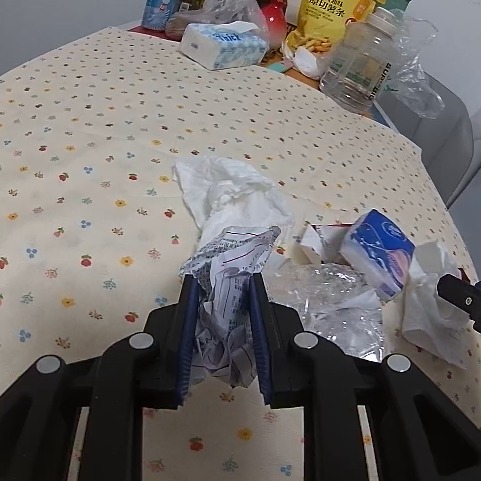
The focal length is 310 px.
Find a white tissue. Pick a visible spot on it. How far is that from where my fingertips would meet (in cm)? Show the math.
Where the fingertips would meet: at (220, 286), depth ~ 13.1 cm
White tissue: at (225, 193), depth ~ 21.1 cm
Ahead = object depth - fingertip depth = 21.1 - 13.1 = 8.0 cm
Right of the fingertips ~ 0.3 cm
Down from the fingertips ~ -4.3 cm
Distance = sqrt(ahead**2 + right**2 + down**2) = sqrt(8.0**2 + 0.3**2 + (-4.3)**2) = 9.1 cm
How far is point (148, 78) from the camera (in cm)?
38.2
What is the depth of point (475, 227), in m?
0.977
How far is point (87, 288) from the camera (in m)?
0.164
